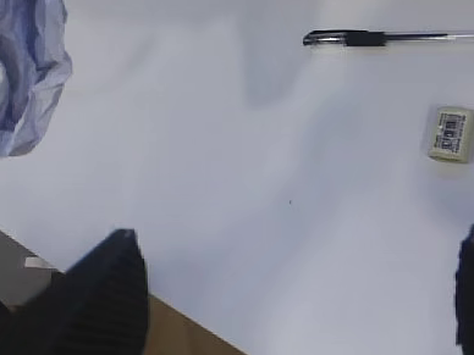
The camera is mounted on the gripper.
Q: Do we move right or left to line up with the small white barcoded block at [453, 132]?
Options: right | left
A: right
Q: With 0.5 m more along my pointing direction, would I still be short of the small white barcoded block at [453, 132]?
Options: No | Yes
A: No
